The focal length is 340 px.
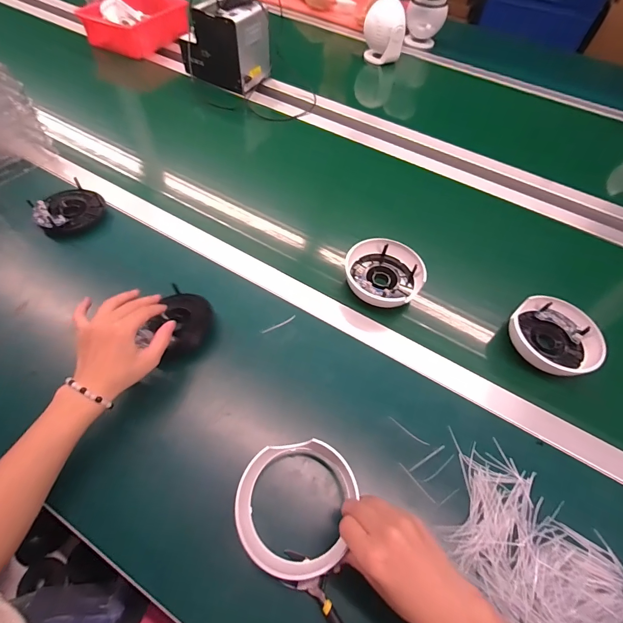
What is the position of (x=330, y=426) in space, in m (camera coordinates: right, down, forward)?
(0.023, 0.143, 0.427)

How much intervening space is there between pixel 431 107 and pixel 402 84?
0.131 m

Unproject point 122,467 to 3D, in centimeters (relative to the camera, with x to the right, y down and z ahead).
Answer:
(-20.7, 17.1, 37.5)

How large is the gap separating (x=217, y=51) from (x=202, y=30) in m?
0.052

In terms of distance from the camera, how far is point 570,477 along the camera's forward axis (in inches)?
15.61

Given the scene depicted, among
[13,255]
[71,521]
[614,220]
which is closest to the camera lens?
[71,521]

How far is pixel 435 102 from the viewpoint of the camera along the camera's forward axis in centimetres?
120.5

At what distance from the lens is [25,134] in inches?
24.50

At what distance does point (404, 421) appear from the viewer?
16.57 inches

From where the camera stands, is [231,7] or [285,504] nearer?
[285,504]

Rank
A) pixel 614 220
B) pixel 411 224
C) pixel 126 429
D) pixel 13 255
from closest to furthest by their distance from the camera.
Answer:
pixel 126 429, pixel 13 255, pixel 614 220, pixel 411 224

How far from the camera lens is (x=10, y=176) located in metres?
0.616

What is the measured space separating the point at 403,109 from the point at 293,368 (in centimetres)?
120.2

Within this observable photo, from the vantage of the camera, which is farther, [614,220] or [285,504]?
[614,220]

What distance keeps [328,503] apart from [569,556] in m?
0.253

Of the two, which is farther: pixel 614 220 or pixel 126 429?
pixel 614 220

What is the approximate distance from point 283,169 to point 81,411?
890 millimetres

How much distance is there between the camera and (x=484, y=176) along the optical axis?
2.707 feet

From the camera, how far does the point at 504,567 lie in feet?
1.138

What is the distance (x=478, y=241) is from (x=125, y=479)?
92.5cm

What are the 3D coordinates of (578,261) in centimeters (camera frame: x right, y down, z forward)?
(60.4, -11.4, 77.8)

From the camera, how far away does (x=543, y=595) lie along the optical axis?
337 millimetres

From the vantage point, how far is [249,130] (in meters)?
0.928
